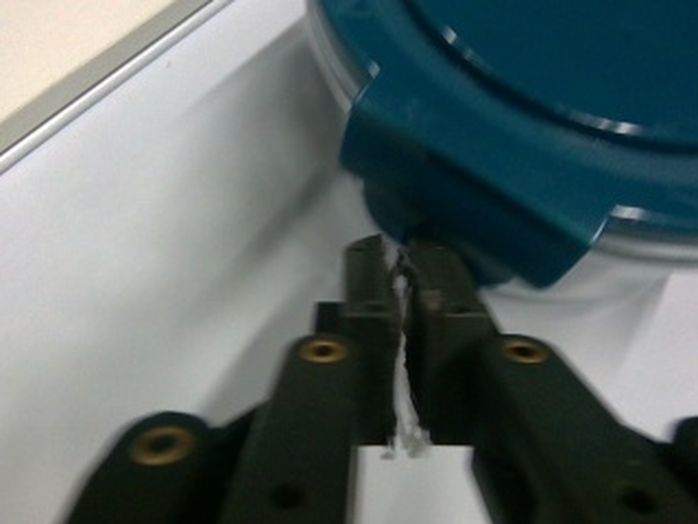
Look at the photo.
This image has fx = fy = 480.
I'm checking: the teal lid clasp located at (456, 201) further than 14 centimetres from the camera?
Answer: nope
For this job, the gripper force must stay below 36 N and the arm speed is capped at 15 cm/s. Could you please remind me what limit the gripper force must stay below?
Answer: The gripper force must stay below 36 N.
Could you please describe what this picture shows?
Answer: A dark gripper with its fingers close together is next to the clasp of a rounded container with a teal lid, over a smooth white surface.
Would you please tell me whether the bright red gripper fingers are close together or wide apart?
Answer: The gripper fingers are close together, but they are black rather than bright red.
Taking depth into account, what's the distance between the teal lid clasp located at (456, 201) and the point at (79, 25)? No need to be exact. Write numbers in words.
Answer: sixteen centimetres
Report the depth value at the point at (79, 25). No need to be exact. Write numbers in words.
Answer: seventeen centimetres
